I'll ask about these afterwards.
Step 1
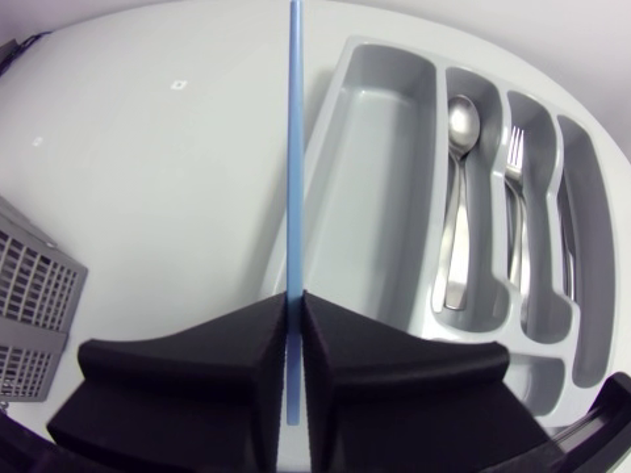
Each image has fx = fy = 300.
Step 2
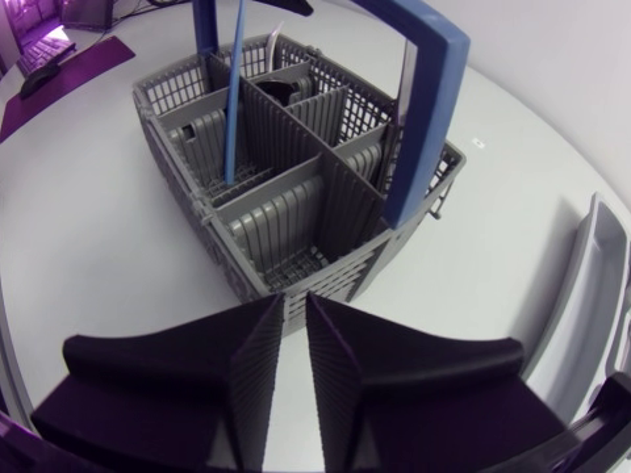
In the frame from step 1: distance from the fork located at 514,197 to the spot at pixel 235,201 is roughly 24 cm
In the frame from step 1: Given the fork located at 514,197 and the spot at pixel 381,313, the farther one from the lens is the fork located at 514,197.
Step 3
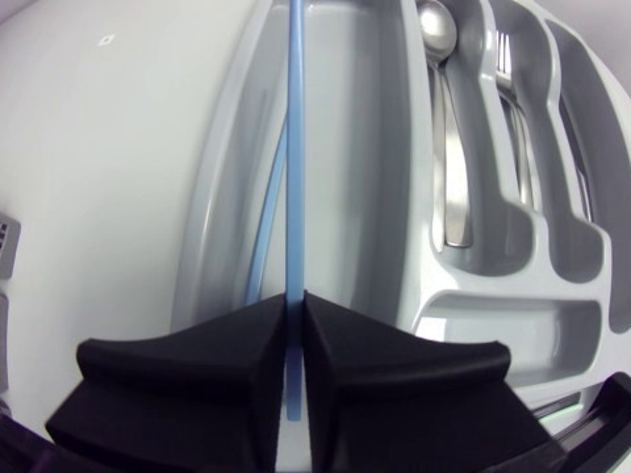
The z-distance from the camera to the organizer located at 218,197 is 11 cm.
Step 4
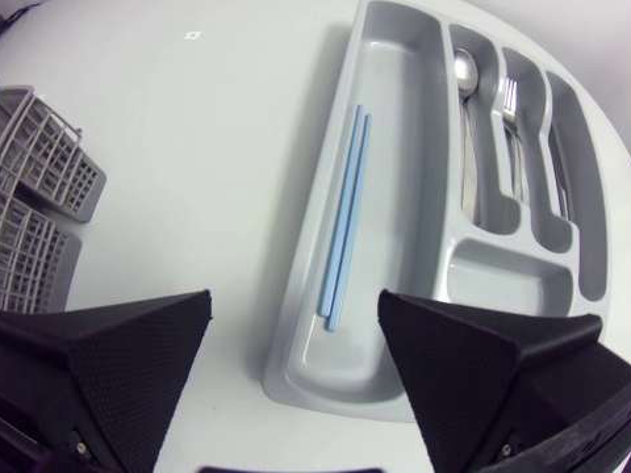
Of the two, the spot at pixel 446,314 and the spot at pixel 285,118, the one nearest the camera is the spot at pixel 446,314.
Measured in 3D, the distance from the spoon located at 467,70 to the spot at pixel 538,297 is 23 cm.
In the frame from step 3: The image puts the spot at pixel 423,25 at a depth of 17 cm.
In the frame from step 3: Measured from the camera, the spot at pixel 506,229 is 13 cm away.
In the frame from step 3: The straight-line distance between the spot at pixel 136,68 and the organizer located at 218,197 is 18 cm.
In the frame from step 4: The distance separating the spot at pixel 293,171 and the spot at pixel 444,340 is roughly 18 cm.
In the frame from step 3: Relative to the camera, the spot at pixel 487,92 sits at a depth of 16 cm.
